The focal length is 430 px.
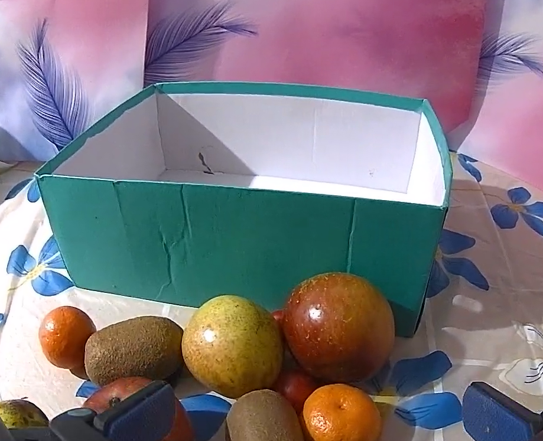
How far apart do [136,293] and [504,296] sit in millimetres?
303

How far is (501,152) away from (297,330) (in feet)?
1.35

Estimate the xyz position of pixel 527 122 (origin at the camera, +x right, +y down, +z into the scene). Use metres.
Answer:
(0.309, -0.131, 0.468)

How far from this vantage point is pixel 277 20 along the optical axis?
0.49 metres

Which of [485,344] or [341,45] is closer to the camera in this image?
[485,344]

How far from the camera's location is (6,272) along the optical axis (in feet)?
1.23

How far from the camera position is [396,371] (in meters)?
0.27

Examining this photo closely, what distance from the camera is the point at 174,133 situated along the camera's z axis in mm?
484

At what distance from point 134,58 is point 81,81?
0.08 metres

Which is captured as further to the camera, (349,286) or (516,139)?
(516,139)

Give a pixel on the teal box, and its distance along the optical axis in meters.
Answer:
(240,235), 0.276 meters

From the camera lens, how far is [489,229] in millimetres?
405

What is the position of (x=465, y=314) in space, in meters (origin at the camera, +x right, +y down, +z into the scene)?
(0.150, 0.070, 0.312)

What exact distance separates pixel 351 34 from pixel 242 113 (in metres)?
0.17

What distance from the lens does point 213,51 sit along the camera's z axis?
1.683ft

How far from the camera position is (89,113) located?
51.6 cm

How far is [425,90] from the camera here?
507mm
